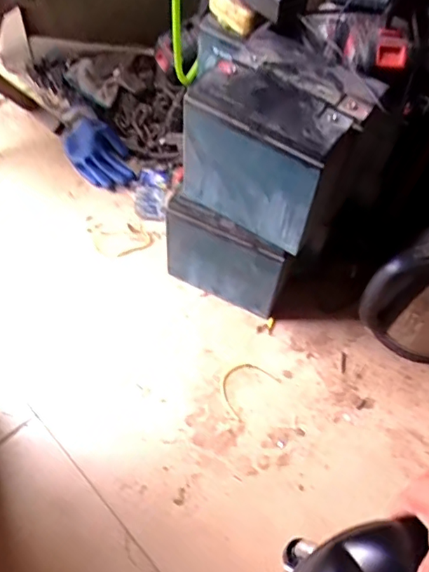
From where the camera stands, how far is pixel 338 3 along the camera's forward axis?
710mm

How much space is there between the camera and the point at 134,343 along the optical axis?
80.3 cm

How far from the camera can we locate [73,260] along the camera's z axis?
0.888 meters

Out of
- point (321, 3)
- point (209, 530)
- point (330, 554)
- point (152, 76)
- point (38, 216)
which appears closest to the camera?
point (330, 554)

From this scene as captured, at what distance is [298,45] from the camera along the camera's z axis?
67.3cm

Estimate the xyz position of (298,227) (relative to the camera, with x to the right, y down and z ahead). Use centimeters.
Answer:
(10.0, -7.0, 65.4)

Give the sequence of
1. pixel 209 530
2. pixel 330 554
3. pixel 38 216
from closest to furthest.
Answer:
pixel 330 554
pixel 209 530
pixel 38 216

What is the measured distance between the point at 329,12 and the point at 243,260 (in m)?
0.346

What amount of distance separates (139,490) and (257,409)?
0.634 feet

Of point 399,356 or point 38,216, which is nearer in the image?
point 399,356

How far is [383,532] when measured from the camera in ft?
1.655

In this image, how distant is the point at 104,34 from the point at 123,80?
12.6 centimetres

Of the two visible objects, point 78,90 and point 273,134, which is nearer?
point 273,134

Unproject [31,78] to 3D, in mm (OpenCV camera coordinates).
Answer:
(-368, -417, 1122)

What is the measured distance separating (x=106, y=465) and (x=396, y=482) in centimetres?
38.5

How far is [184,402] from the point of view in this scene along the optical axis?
0.758 meters

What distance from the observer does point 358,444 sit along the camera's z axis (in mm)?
745

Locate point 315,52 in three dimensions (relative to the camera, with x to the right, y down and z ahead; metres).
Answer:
(0.123, -0.284, 0.673)

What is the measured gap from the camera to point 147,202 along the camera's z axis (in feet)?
3.123

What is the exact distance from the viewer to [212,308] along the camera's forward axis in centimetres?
84.6

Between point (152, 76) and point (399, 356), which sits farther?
point (152, 76)

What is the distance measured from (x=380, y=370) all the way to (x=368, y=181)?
28.4 centimetres

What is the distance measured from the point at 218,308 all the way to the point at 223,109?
1.102ft
